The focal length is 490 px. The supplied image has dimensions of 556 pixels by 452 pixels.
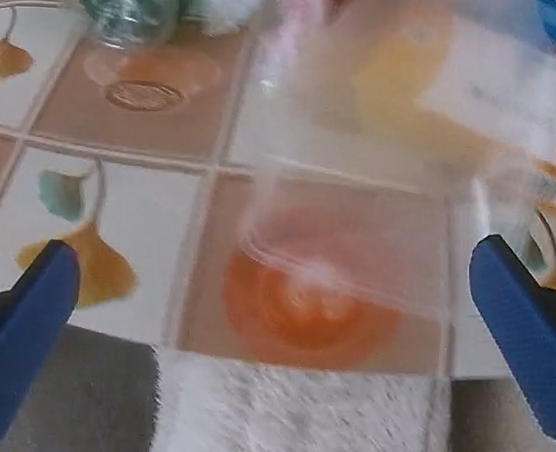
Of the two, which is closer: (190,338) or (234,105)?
(190,338)

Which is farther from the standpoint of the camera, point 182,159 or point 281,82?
point 281,82

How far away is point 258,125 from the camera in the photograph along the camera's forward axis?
22.3cm

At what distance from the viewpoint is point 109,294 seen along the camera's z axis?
0.185 m

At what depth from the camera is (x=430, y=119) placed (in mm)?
189

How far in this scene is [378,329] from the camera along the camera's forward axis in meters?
0.178

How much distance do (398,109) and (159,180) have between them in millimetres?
106

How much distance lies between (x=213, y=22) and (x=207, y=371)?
0.437 ft

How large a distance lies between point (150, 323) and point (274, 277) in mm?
50

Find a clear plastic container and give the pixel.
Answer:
[354, 207]

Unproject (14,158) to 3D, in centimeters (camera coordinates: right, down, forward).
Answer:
(-12.6, -2.7, 20.9)

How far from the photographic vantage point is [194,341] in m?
0.178

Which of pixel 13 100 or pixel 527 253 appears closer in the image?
pixel 527 253

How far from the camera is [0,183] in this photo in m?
0.203

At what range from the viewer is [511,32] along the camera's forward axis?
209 mm

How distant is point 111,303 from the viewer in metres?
0.183

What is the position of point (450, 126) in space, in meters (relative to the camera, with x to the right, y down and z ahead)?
(0.070, -0.038, 0.187)

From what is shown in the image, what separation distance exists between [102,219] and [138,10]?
0.329 feet
